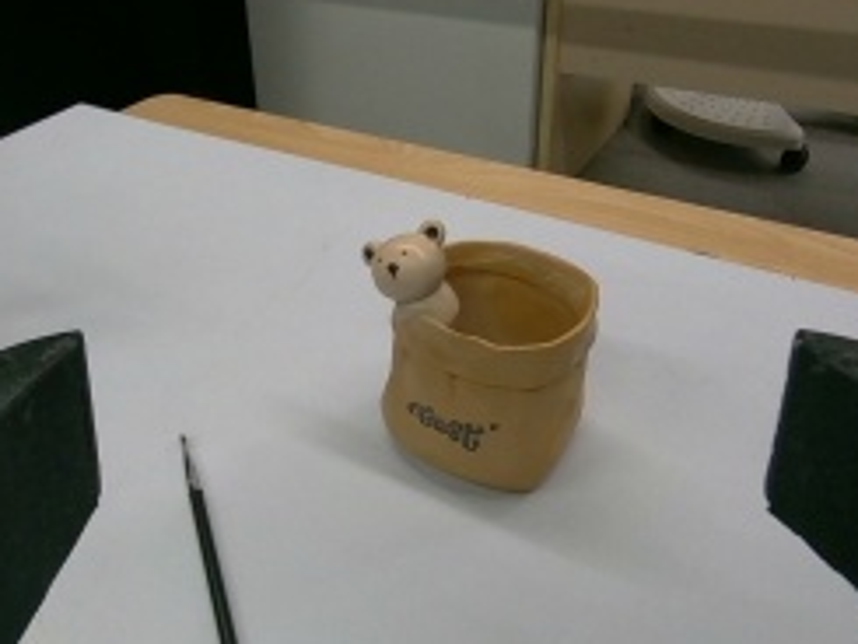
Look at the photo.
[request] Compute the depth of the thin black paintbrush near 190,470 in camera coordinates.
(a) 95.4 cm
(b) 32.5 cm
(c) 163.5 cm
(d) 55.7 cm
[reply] b
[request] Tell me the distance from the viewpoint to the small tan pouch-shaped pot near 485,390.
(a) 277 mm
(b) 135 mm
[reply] a
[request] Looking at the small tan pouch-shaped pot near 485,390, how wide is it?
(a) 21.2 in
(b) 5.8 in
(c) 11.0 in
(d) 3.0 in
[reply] d
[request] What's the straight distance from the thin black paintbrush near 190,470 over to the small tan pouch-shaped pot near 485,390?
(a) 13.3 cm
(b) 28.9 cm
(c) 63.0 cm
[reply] a
